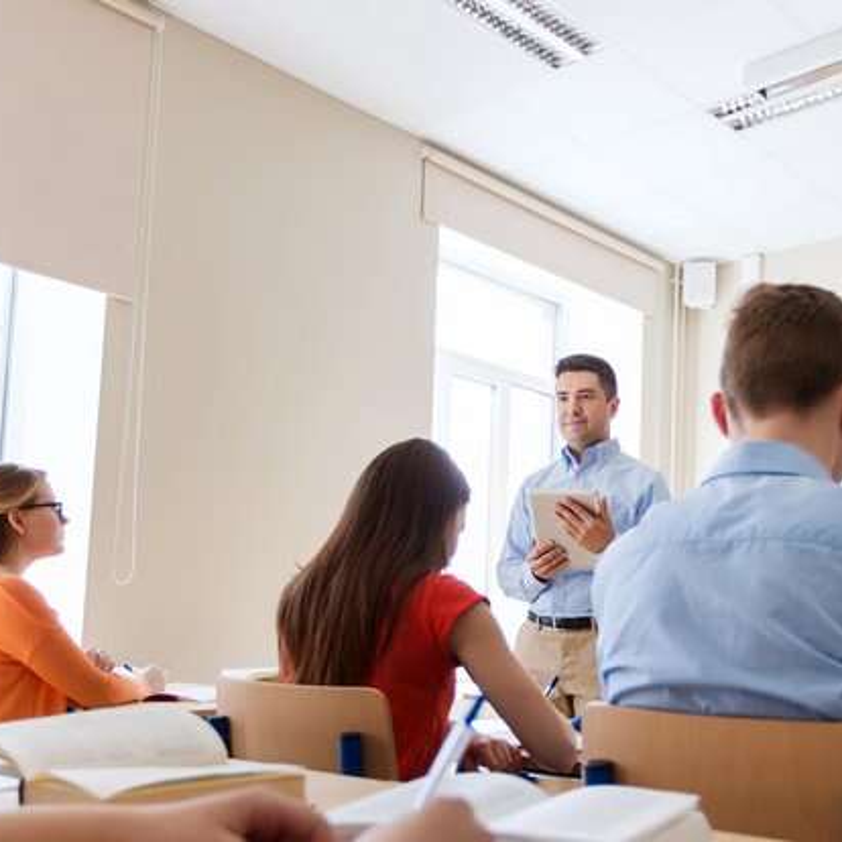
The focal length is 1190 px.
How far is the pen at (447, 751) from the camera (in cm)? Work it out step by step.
Opposite edges: (481, 694), (421, 807)
Physical size across the view ≈ 6.9 cm
Size in the image = √((481 - 421)² + (807 - 694)²) = 128 px
Depth = focal length × physical size / size in the image = 1190 × 6.9 / 128 = 64.1 cm
